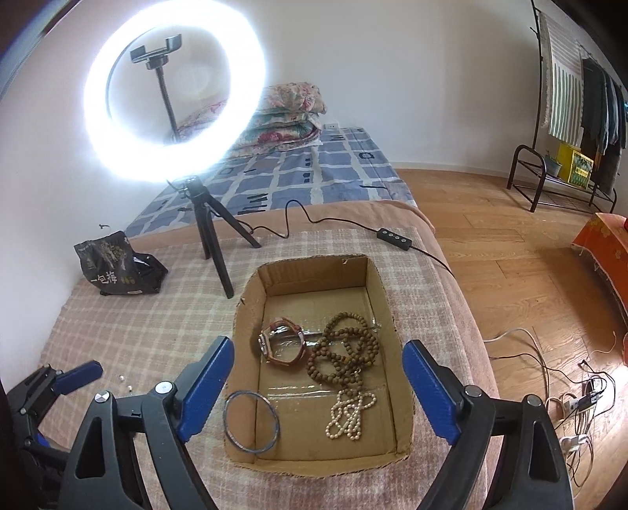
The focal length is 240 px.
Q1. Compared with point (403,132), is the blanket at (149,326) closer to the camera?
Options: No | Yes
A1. Yes

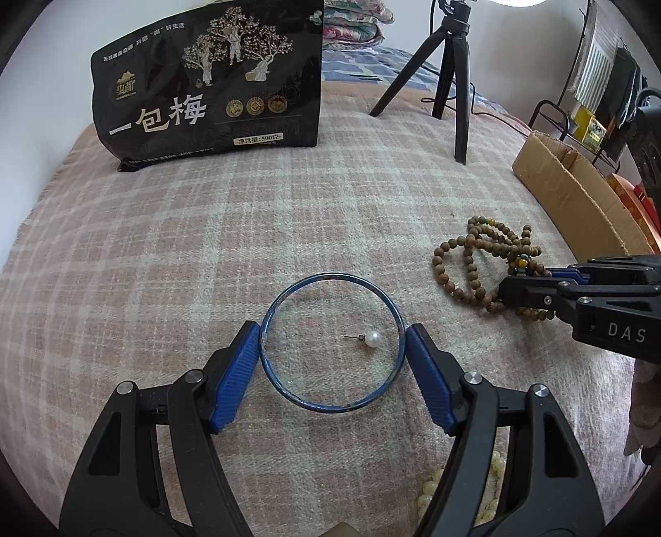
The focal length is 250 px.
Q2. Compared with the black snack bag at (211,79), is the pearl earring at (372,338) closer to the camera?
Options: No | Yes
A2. Yes

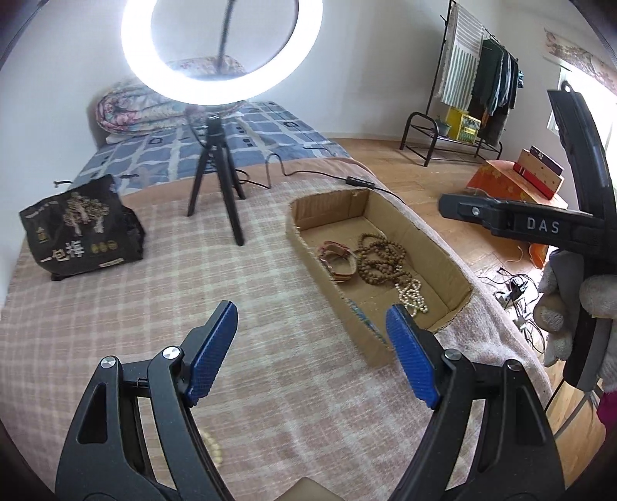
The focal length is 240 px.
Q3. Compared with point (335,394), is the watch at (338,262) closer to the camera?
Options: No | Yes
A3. No

